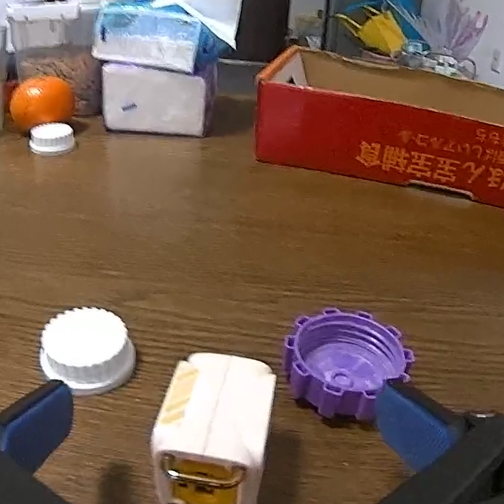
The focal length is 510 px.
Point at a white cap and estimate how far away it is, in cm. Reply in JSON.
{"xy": [87, 351], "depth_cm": 20.4}
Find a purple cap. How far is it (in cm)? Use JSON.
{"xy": [348, 365], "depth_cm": 21.5}
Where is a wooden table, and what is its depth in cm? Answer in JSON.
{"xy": [161, 249], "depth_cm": 30.4}
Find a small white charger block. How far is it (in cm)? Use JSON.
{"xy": [215, 436], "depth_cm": 14.2}
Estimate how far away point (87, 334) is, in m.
0.212
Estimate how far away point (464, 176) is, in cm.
38.8
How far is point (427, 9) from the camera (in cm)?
250.4
